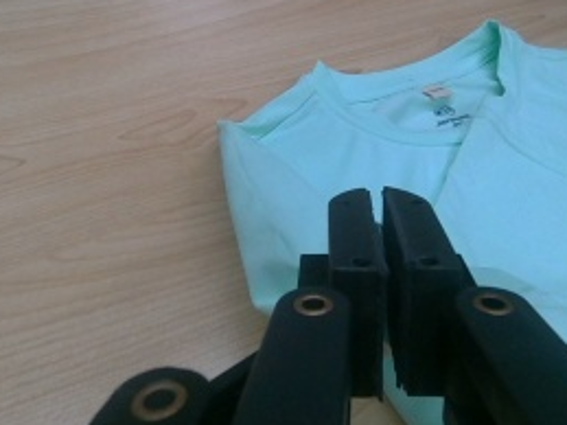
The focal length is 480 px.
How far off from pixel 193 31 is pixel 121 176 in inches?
4.31

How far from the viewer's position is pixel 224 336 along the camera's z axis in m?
0.17

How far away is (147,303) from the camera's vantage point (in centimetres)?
17.2

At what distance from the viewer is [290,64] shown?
262 millimetres

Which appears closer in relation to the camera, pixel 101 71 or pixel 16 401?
pixel 16 401

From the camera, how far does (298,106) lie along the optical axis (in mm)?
232

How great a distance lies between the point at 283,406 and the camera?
0.05 m

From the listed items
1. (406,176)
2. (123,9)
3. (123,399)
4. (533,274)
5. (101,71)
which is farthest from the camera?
(123,9)

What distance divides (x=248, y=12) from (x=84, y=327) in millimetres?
206

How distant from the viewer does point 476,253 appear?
0.20 meters

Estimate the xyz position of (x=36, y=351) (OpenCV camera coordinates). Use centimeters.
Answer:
(-7.8, 4.4, 15.9)

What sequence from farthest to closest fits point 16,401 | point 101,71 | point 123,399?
point 101,71 > point 16,401 > point 123,399

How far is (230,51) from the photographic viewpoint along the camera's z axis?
0.26 metres

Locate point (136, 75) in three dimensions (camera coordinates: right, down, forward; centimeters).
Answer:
(-7.3, -6.9, 24.3)

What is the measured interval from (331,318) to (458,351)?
20 millimetres

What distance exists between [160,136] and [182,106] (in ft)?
0.07

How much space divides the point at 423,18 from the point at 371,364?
28.7cm

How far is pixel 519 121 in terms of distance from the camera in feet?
0.81

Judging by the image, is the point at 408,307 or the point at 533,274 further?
the point at 533,274

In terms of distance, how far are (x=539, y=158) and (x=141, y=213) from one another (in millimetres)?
191

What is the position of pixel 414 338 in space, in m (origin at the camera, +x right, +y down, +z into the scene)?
(0.021, 0.020, 0.076)

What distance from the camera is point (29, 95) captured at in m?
0.23
